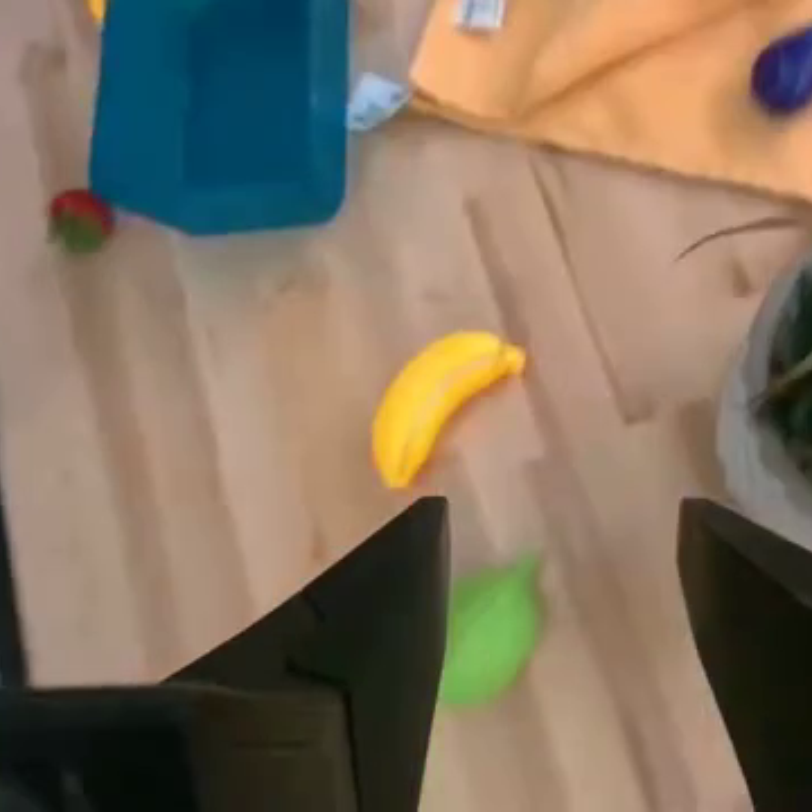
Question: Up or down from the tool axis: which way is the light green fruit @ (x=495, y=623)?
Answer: down

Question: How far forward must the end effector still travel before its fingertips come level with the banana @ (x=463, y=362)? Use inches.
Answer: 10.4 inches

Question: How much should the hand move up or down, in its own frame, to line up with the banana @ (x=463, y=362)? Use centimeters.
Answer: 5.7 centimeters down

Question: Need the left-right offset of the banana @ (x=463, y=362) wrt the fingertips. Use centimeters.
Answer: 3.7 centimeters to the left

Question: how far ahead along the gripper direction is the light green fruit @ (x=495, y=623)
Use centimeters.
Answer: 18.6 centimeters

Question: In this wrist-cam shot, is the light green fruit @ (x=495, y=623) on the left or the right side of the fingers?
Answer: left

